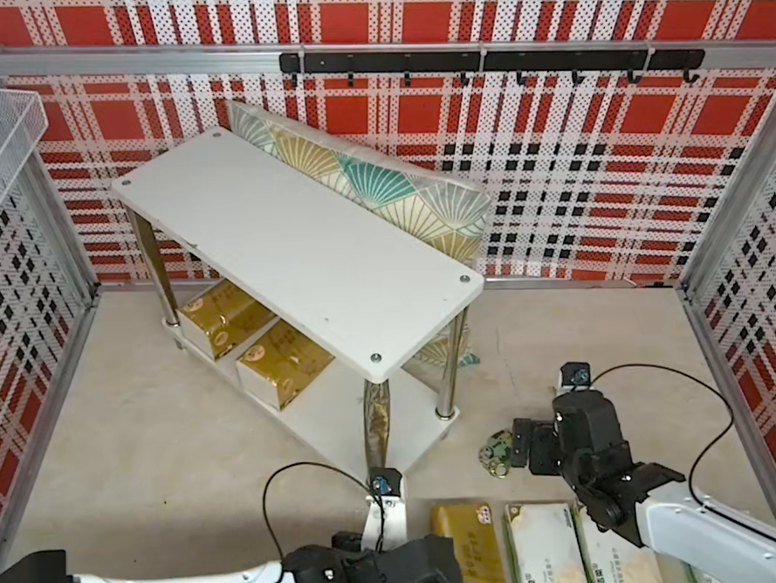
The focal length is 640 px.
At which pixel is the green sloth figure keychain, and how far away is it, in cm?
(497, 455), 98.1 cm
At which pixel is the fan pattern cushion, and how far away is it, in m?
(454, 221), 0.811 m
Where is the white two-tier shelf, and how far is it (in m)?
(333, 322), 0.717 m
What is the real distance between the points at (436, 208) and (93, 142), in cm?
60.1
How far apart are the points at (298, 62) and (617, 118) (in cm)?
51.4
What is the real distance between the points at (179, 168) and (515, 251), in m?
0.67
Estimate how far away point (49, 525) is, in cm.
93.1
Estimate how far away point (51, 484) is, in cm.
98.0
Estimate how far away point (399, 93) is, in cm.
98.7
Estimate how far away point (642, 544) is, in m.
0.63
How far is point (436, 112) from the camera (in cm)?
101.6
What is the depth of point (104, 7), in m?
0.87
